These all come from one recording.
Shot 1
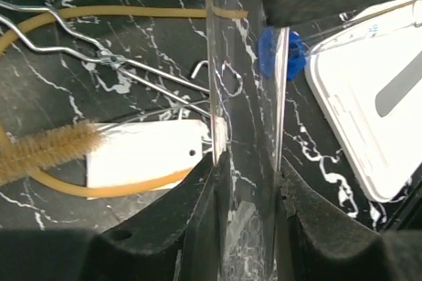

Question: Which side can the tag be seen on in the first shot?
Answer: left

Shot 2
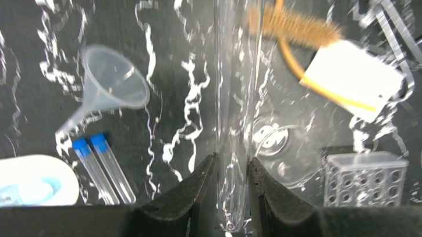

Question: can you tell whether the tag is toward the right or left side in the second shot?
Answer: right

